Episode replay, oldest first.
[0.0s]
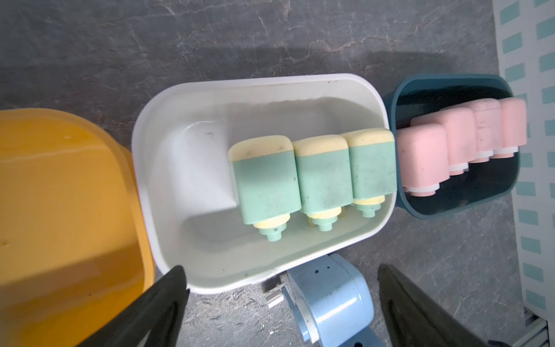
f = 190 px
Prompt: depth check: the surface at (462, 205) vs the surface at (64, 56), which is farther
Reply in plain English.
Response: The surface at (462, 205).

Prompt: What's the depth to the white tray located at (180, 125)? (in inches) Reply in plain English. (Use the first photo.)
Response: Looks like 7.9 inches.

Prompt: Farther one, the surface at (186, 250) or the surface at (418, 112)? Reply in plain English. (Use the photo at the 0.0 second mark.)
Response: The more distant is the surface at (418, 112).

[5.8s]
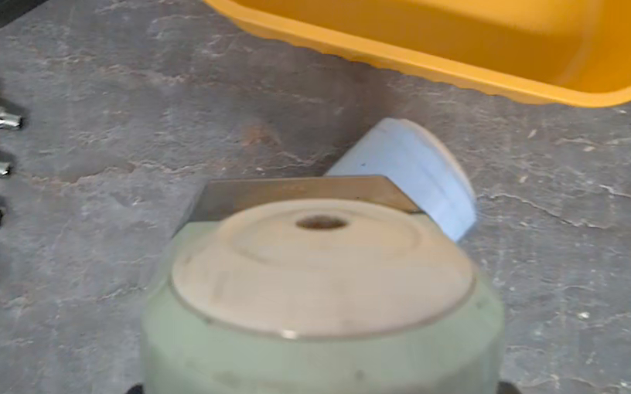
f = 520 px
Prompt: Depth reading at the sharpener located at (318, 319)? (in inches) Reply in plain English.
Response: Maybe 2.7 inches.

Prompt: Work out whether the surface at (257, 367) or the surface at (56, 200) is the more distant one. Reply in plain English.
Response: Looks like the surface at (56, 200).

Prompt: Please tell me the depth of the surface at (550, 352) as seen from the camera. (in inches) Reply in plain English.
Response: I'd estimate 11.4 inches.

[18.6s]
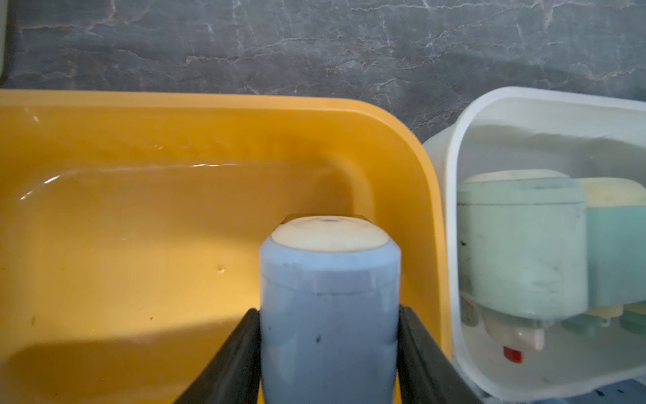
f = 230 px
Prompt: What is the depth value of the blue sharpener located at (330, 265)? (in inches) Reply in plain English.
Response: Close to 2.7 inches.

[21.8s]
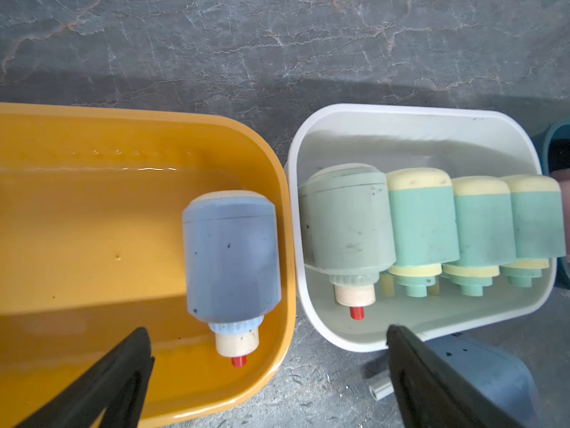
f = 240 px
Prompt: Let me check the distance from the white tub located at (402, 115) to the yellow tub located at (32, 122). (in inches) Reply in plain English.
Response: roughly 9.9 inches

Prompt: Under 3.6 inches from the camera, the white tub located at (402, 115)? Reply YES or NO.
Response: NO

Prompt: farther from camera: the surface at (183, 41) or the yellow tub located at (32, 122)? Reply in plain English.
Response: The surface at (183, 41), I'd say.

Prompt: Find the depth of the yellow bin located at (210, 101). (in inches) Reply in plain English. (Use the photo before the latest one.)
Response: Roughly 4.0 inches from the viewpoint.

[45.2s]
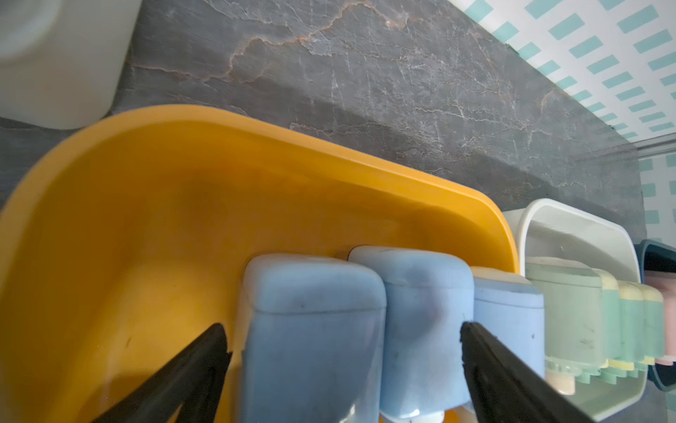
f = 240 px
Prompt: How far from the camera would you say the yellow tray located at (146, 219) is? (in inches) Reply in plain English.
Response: Roughly 4.9 inches.

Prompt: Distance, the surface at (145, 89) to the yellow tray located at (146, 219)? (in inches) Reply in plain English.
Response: Straight line: 2.8 inches.

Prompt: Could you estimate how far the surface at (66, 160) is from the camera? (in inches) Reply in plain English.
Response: Around 2.7 inches.

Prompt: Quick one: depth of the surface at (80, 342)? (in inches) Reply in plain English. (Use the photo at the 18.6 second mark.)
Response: The camera is 5.3 inches from the surface at (80, 342).

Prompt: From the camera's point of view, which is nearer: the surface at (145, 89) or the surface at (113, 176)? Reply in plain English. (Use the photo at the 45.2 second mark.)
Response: The surface at (113, 176) is nearer.

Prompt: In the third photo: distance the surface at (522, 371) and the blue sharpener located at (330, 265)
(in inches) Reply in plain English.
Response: ~5.8 inches

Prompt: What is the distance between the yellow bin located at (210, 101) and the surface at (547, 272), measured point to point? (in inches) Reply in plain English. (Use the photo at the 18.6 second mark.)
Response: Just about 6.6 inches.

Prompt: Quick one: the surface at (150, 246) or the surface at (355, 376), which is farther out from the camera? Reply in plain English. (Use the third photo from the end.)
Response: The surface at (150, 246) is more distant.

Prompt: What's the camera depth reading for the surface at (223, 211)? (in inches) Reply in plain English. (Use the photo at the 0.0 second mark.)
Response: Somewhere near 8.8 inches.

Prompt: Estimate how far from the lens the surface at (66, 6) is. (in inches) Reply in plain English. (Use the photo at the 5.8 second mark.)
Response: About 10.8 inches from the camera.

